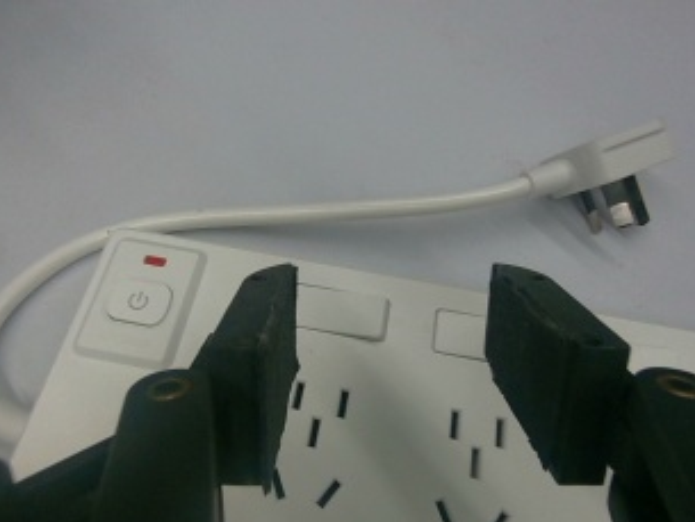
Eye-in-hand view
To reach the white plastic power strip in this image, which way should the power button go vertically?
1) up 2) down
2
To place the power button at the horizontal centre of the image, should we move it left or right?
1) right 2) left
1
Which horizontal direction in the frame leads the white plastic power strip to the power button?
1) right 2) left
2
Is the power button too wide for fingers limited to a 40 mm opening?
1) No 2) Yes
1
